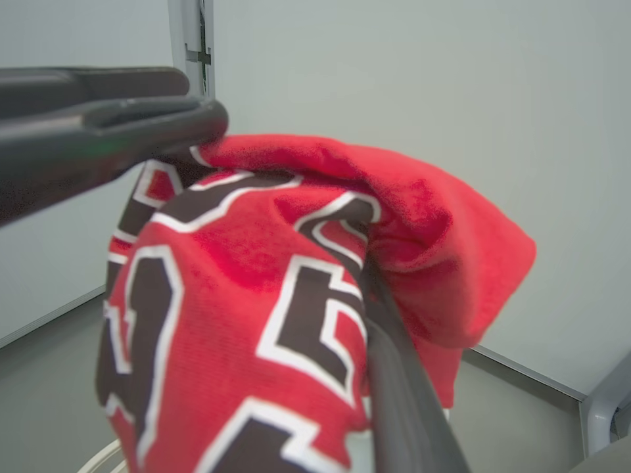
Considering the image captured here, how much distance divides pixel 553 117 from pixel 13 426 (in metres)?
0.93

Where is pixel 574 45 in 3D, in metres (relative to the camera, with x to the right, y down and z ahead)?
(0.336, -0.249, 0.384)

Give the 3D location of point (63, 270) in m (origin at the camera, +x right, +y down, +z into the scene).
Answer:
(-0.444, 0.060, 0.586)

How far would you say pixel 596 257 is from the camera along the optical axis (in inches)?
18.40

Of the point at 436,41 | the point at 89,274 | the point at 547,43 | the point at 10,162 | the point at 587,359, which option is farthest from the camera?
the point at 89,274

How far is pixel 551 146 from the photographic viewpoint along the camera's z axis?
0.44 meters

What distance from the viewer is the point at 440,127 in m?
0.52

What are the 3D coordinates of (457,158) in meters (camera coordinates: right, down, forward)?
(0.237, -0.130, 0.520)

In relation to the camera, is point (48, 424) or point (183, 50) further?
point (183, 50)

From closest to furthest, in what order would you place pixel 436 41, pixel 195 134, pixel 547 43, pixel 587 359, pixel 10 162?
pixel 10 162, pixel 195 134, pixel 547 43, pixel 436 41, pixel 587 359

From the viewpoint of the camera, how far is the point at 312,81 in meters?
0.60

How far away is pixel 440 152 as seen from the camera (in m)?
0.53

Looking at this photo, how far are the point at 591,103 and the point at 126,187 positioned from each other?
2.486 ft

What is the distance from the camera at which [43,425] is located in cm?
51.2

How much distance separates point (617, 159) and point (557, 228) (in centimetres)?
12.5

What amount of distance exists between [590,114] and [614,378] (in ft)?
1.48

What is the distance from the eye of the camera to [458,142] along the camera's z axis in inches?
20.07

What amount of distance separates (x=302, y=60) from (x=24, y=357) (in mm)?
747

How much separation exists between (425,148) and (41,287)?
2.294 ft

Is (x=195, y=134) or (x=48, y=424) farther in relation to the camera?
(x=48, y=424)

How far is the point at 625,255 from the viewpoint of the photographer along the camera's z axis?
1.462 ft

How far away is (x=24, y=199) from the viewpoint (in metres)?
0.08
